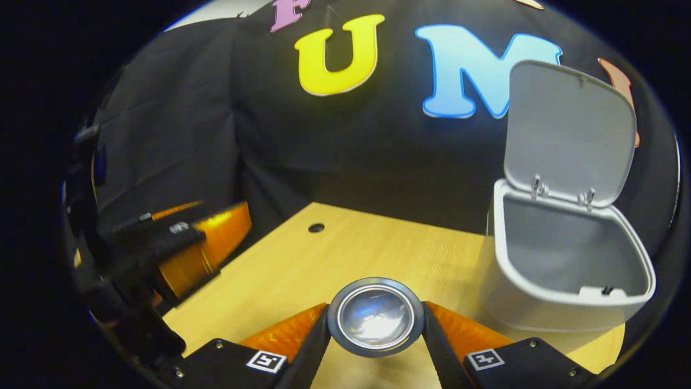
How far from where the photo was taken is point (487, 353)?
4.6 centimetres

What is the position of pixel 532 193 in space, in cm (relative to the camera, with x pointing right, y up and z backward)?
(23.5, 1.1, -19.1)

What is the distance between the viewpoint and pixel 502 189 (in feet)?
0.679

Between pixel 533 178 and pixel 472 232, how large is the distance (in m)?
0.365

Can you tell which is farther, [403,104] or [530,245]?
[403,104]

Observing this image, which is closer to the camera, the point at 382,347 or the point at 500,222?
the point at 382,347

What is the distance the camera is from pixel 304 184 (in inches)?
31.13

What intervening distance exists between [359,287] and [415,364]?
260mm

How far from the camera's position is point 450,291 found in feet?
1.092

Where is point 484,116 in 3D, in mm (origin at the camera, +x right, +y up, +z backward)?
(280, 200, -348)

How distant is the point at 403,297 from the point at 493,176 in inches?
17.32

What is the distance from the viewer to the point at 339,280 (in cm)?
42.7

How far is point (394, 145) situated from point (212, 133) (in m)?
0.735

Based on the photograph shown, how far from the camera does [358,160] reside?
0.600 metres

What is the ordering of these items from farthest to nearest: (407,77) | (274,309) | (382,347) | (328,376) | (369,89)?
(369,89)
(407,77)
(274,309)
(328,376)
(382,347)

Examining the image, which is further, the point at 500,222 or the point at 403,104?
the point at 403,104

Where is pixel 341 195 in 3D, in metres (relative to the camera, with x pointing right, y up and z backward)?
(-0.014, -0.005, -0.715)

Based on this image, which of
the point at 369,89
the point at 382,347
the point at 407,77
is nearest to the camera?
the point at 382,347

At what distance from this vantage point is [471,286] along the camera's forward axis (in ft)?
1.082

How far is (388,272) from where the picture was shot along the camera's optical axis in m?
0.424

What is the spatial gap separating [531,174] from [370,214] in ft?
1.715

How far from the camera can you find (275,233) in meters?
0.655

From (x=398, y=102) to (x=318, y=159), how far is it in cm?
33.4
